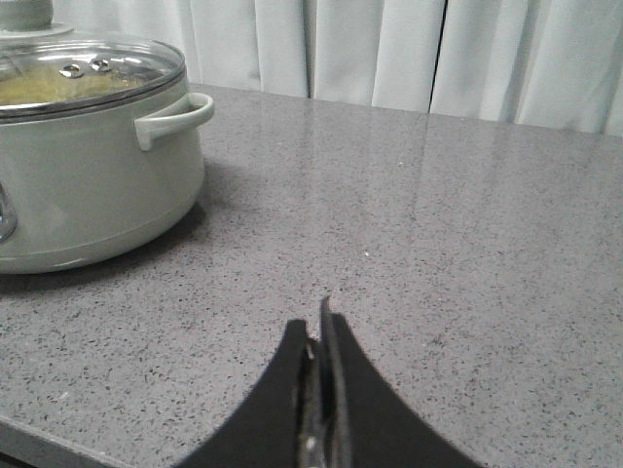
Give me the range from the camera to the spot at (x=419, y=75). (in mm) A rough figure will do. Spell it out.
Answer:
seven hundred twenty-eight millimetres
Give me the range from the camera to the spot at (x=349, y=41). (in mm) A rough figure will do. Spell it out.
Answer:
seven hundred forty-three millimetres
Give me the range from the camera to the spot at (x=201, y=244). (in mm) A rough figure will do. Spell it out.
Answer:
four hundred twenty-seven millimetres
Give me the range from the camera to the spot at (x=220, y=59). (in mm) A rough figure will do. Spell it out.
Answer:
eight hundred thirty-two millimetres
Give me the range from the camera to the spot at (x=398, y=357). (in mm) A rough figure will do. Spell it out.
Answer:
three hundred twenty millimetres
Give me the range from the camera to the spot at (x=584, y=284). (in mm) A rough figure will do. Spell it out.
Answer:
three hundred ninety-one millimetres
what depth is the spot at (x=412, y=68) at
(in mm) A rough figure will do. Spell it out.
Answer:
seven hundred twenty-seven millimetres
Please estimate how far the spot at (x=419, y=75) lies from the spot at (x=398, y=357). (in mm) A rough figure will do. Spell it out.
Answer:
five hundred twenty-four millimetres
